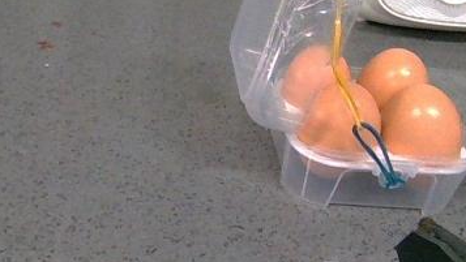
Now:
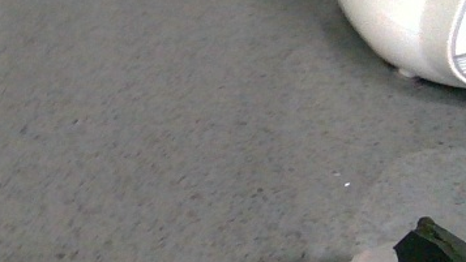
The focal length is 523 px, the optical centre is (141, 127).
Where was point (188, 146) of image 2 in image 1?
[197, 45]
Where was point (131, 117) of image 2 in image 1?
[160, 32]
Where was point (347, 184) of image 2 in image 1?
hidden
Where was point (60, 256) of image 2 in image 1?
[115, 82]
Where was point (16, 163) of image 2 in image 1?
[87, 48]
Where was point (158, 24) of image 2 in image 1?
out of view
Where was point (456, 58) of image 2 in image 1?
out of view
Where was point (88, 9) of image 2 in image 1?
out of view
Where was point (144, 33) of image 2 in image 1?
out of view
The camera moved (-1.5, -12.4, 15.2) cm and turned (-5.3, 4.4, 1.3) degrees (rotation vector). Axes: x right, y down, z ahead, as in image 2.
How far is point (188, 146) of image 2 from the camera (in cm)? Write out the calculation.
Match in image 1: (197, 45)
Lens distortion: small
Without the rotation = (197, 45) rotated by (5.3, -4.4, -1.3) degrees = (155, -6)
Parallax in y = -6 - 146 = -152 px
Pixels from centre = -6 - 127 = -133 px
Depth = (focal length · move down - pixels from centre · move ahead) / parallax = (523 · (-12.4) - (-133) · 15.2) / (-152) = (-6485.2 - (-2021.6)) / (-152) = -4463.6 / (-152) = 29.4 cm
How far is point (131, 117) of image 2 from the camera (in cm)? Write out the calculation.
Match in image 1: (160, 32)
Lens distortion: small
Without the rotation = (160, 32) rotated by (5.3, -4.4, -1.3) degrees = (117, -19)
Parallax in y = -19 - 117 = -136 px
Pixels from centre = -19 - 127 = -146 px
Depth = (focal length · move down - pixels from centre · move ahead) / parallax = (523 · (-12.4) - (-146) · 15.2) / (-136) = (-6485.2 - (-2219.2)) / (-136) = -4266 / (-136) = 31.4 cm
